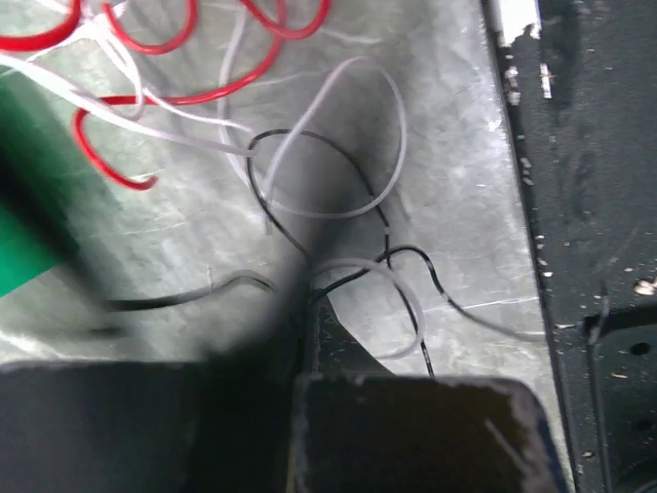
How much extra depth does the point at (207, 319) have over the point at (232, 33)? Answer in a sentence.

The extra depth of the point at (207, 319) over the point at (232, 33) is 6.2 cm.

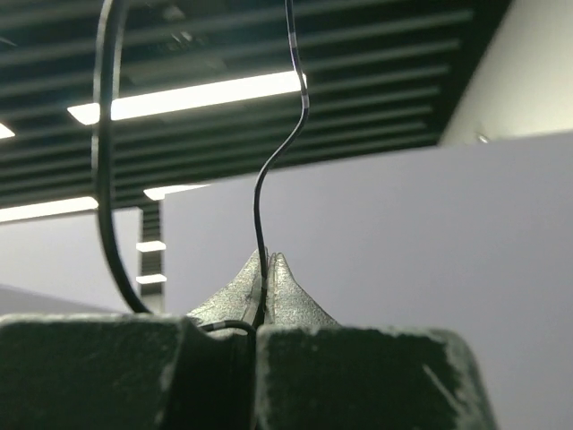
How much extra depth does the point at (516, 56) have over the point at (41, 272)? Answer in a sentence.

The extra depth of the point at (516, 56) over the point at (41, 272) is 51.8 cm.

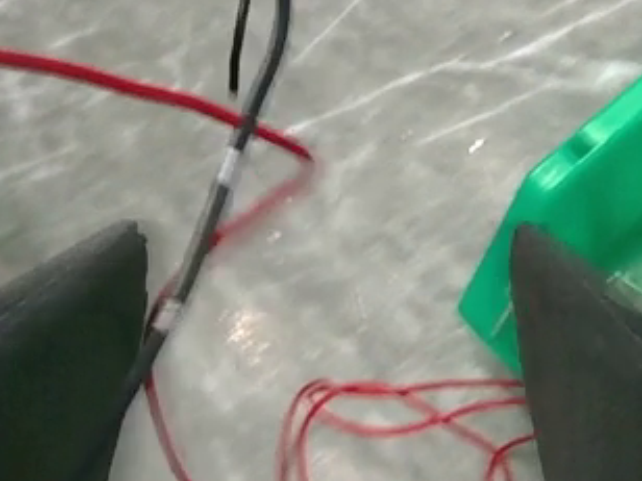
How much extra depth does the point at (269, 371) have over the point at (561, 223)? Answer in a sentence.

The extra depth of the point at (269, 371) over the point at (561, 223) is 7.9 cm.

